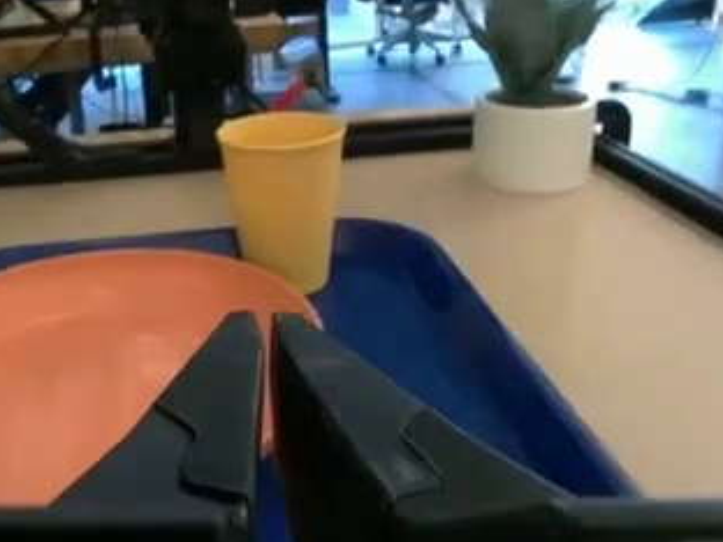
### In terms of depth, which comes first from the camera: the surface at (28, 130) or the surface at (599, 260)?
(a) the surface at (28, 130)
(b) the surface at (599, 260)
b

### Determine whether the surface at (436, 376) or the surface at (42, 251) is closer to the camera.
(a) the surface at (42, 251)
(b) the surface at (436, 376)
b

### Can you tell if the surface at (84, 31) is closer to the camera than the surface at (47, 172)?
(a) No
(b) Yes
a

